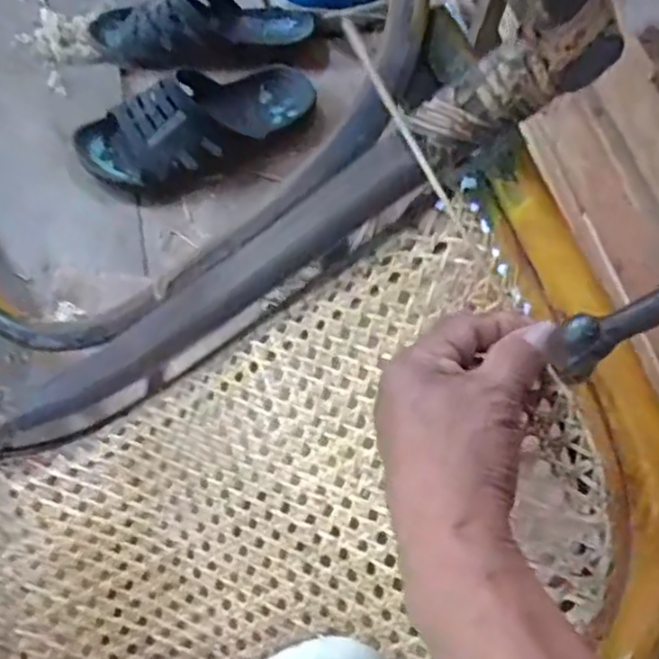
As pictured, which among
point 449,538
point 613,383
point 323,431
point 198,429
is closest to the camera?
point 449,538

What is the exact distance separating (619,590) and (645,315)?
14.0 centimetres

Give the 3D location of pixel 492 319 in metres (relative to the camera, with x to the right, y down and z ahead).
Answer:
(0.079, -0.005, 0.326)

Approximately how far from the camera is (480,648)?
0.23 metres

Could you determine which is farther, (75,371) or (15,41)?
(15,41)

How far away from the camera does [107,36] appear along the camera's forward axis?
74.7cm

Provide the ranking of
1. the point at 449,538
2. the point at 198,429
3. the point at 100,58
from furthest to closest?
1. the point at 100,58
2. the point at 198,429
3. the point at 449,538

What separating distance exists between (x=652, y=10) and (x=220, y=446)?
0.41 metres

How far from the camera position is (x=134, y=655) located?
42.5cm

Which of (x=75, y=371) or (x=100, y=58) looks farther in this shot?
(x=100, y=58)

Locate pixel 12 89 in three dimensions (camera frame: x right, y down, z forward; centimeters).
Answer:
(-34.1, -25.8, 72.6)

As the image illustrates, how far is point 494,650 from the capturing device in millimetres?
224

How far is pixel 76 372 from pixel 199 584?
16.2 centimetres

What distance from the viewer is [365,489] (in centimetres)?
37.6

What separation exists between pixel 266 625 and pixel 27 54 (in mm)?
668

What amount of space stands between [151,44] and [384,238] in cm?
47.2

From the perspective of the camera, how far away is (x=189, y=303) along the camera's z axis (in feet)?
1.39

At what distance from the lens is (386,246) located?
0.38 meters

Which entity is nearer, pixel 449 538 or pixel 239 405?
pixel 449 538

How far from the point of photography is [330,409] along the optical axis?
389 mm

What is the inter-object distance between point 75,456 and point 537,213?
336 millimetres

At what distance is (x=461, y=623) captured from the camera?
0.24 m

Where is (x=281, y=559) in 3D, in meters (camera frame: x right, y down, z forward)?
(-0.028, 0.135, 0.397)
